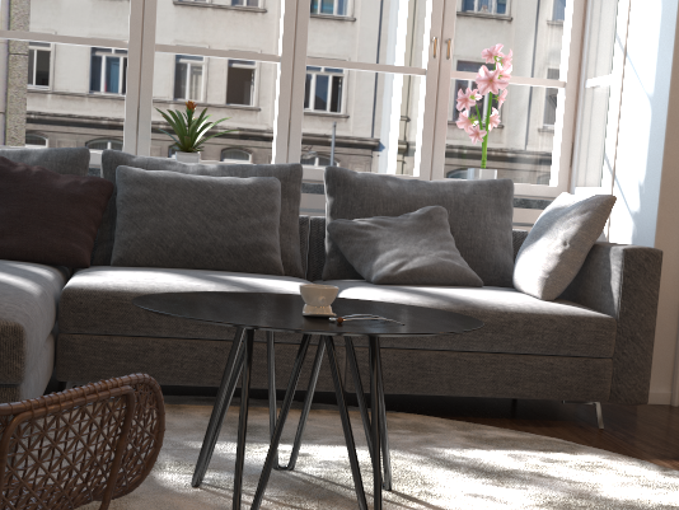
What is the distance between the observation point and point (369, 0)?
2276 inches

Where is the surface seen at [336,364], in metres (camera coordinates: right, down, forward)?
(-0.01, 0.25, 2.56)

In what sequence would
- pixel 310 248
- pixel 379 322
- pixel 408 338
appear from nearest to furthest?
pixel 379 322
pixel 408 338
pixel 310 248

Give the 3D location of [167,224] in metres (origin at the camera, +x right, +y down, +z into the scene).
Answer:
(-0.66, -0.12, 4.30)

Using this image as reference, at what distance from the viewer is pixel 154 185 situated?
437 cm

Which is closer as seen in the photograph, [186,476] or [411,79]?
[186,476]

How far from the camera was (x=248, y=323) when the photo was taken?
2.34m

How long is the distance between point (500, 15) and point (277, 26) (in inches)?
457

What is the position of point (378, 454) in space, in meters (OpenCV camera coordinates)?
(0.09, 0.47, 2.61)

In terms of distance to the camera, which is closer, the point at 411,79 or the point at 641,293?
the point at 641,293

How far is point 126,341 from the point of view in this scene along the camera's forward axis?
144 inches

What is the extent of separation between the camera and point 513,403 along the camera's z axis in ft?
14.4

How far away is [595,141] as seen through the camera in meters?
29.4

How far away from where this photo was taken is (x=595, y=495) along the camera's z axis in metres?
2.95

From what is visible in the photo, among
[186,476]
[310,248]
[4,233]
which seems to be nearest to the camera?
[186,476]

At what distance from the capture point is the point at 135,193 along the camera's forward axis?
4.34 m

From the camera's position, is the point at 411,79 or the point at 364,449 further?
the point at 411,79

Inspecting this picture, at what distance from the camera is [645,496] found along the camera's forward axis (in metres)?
2.98

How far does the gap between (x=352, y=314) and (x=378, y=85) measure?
5594 centimetres

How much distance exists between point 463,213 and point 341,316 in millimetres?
2154

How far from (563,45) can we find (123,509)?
3314 cm

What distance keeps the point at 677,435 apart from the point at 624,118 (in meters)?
1.58

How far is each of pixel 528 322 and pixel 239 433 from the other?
62.8 inches
